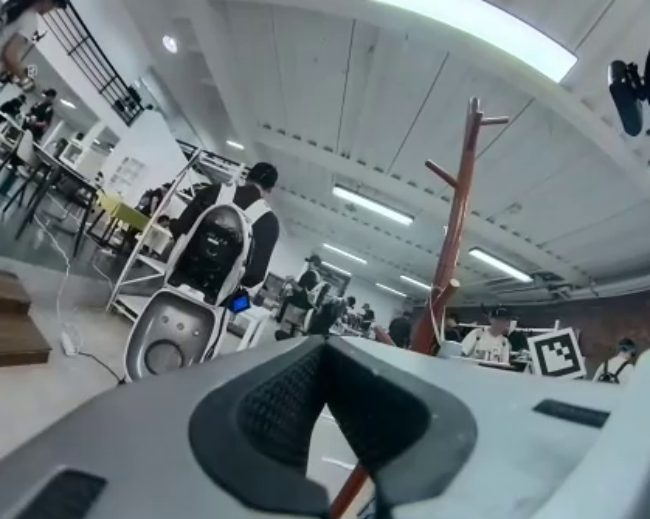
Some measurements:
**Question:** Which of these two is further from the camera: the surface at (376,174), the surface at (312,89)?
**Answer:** That would be the surface at (376,174).

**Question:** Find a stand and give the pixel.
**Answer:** (458,230)

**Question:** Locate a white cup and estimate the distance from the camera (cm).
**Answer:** This image doesn't seem to have a white cup in it.

